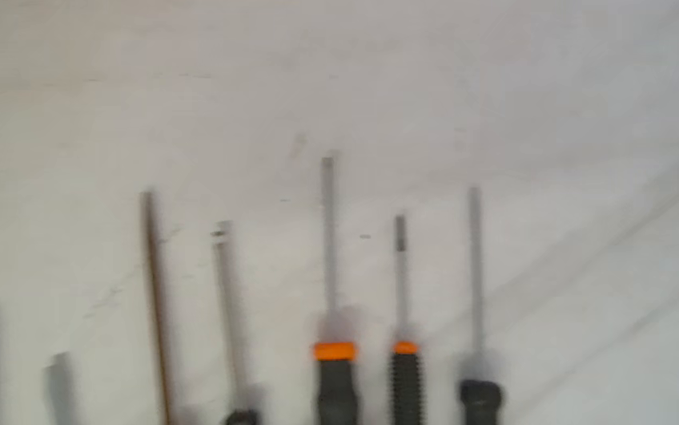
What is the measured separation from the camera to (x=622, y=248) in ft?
0.834

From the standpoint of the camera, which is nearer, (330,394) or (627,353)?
(330,394)

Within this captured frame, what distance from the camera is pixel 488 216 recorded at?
0.823 ft

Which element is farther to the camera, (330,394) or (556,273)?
(556,273)

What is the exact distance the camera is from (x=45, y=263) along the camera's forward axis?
0.231 m

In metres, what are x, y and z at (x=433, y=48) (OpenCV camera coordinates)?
(0.044, -0.073, 0.258)

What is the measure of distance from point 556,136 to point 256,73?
0.465ft

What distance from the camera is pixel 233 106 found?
0.247 metres

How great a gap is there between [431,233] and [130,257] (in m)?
0.136

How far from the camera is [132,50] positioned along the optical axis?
9.66 inches

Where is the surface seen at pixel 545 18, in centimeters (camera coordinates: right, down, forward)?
(9.8, -8.8, 26.4)

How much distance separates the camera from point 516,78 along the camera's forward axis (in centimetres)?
25.9

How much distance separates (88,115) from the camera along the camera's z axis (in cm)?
24.0

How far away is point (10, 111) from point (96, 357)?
0.373 feet

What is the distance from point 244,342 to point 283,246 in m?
0.042

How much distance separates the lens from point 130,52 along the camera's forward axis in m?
0.245

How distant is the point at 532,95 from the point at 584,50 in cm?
3.3

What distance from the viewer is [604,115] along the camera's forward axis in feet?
0.856

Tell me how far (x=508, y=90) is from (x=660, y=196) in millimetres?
80

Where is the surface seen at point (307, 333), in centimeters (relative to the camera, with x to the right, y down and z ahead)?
(-1.5, 4.8, 23.8)
